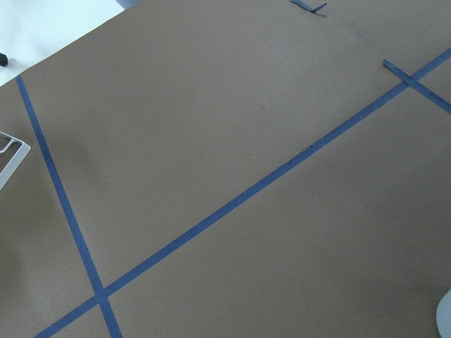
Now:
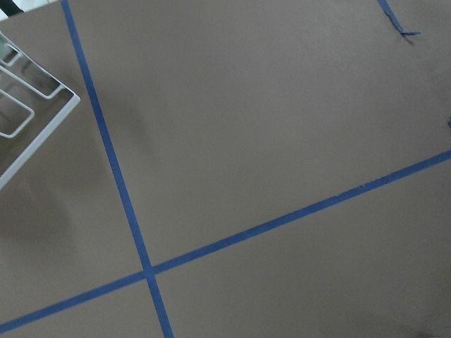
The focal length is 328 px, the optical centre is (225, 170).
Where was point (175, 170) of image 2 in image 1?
[121, 185]
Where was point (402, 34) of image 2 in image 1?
[312, 11]
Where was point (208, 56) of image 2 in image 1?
[142, 81]
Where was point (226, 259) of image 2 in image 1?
[183, 259]
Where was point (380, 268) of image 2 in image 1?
[358, 223]
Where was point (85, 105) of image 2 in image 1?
[35, 152]
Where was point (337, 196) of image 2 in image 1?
[288, 162]
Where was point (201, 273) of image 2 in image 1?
[158, 281]
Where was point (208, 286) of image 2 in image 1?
[167, 293]
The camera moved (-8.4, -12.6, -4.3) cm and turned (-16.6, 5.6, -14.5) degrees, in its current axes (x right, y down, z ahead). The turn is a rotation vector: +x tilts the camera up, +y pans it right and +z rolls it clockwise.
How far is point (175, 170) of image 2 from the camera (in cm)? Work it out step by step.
Match in image 1: (121, 185)
Lens distortion: small
Corrected for the turn = (121, 185) rotated by (16.6, -5.6, 14.5) degrees = (91, 54)
Shift in y = 54 - 170 = -116 px
Pixels from centre = 54 - 170 = -116 px
Depth = (focal length * move down - pixels from centre * move ahead) / shift = (328 * (-12.6) - (-116) * (-4.3)) / (-116) = (-4132.8 - 498.8) / (-116) = -4631.6 / (-116) = 39.9 cm
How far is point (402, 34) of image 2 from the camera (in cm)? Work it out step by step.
Match in image 1: (312, 11)
Lens distortion: small
Corrected for the turn = (312, 11) rotated by (16.6, -5.6, 14.5) degrees = (348, -91)
Shift in y = -91 - 34 = -125 px
Pixels from centre = -91 - 170 = -261 px
Depth = (focal length * move down - pixels from centre * move ahead) / shift = (328 * (-12.6) - (-261) * (-4.3)) / (-125) = (-4132.8 - 1122.3) / (-125) = -5255.1 / (-125) = 42.0 cm
